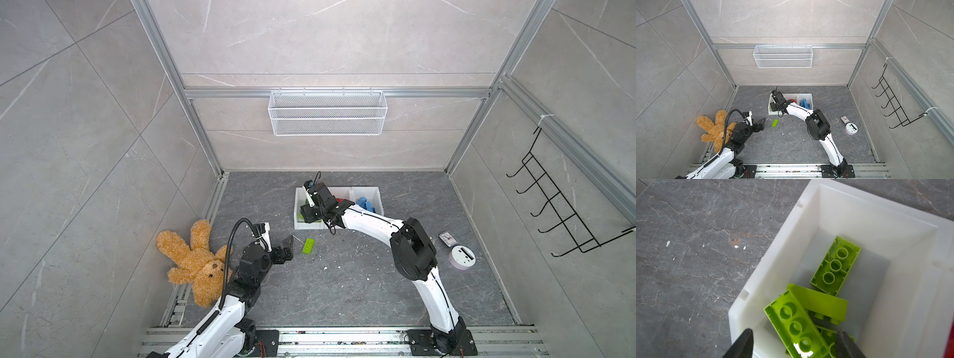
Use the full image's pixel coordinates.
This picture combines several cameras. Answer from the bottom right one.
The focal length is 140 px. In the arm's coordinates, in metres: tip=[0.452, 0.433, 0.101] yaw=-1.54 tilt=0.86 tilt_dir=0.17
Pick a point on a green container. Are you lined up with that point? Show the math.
Green container: at (865, 213)
Where the gripper would land if lowered vertically: (801, 329)
Error right in the picture ≈ 0.065 m
Error up in the picture ≈ 0.094 m
Picture right, in the arm's axes = (cos(yaw), sin(yaw)) = (cos(-1.54), sin(-1.54)) = (0.031, -1.000)
Picture up, in the arm's axes = (-sin(yaw), cos(yaw)) = (1.000, 0.031)
Move = error right * picture right + error up * picture up = 0.065 * (0.031, -1.000) + 0.094 * (1.000, 0.031) = (0.096, -0.062) m
Target = tip + move = (0.452, 0.433) + (0.096, -0.062) = (0.548, 0.371) m
Distance to move = sqrt(0.096^2 + (-0.062)^2) = 0.114 m
Lined up (within 0.02 m)? 0.114 >= 0.02, so no
